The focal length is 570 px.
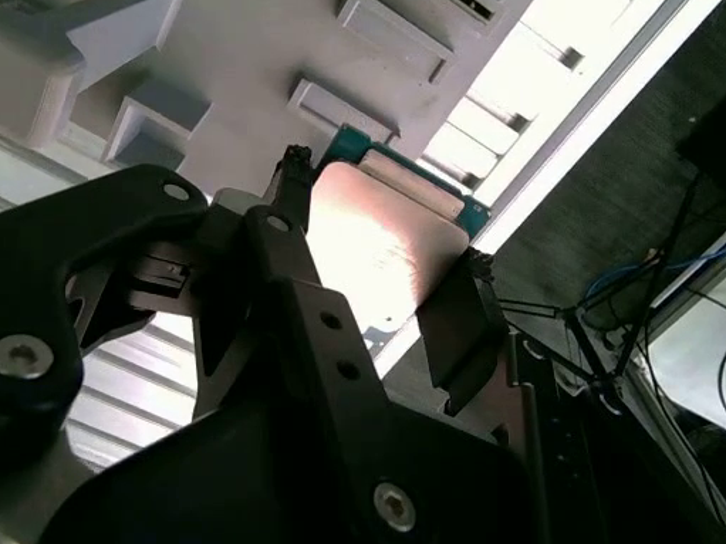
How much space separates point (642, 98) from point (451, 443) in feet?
4.05

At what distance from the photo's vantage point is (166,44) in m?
0.27

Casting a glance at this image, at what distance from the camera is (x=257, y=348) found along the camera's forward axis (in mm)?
88

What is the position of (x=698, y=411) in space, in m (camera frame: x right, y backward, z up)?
(0.834, -1.435, -0.347)

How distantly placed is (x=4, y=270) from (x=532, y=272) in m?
1.37

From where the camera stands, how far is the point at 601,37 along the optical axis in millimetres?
280

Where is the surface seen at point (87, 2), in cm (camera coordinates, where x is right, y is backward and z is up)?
(-9.3, -18.3, 9.1)

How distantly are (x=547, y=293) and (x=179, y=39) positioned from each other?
1260 mm

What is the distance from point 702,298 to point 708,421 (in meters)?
0.48

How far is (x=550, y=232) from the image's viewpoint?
130.7cm

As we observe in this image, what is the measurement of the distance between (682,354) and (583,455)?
1.43 meters

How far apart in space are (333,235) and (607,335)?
4.739ft

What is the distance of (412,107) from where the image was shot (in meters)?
0.29

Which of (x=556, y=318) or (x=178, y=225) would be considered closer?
(x=178, y=225)

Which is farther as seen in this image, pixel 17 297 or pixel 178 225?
pixel 178 225

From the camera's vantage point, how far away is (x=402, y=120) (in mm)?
293

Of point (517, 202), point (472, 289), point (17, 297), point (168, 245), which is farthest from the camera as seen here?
point (517, 202)

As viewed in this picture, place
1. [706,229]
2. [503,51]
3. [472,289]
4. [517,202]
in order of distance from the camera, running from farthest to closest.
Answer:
[706,229], [517,202], [503,51], [472,289]

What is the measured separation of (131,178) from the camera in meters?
0.10

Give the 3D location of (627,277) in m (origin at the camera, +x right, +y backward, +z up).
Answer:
(0.578, -1.260, -0.012)

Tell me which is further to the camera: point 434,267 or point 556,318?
point 556,318

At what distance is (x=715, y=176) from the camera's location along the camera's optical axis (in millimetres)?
1088

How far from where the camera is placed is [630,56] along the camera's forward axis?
286 mm
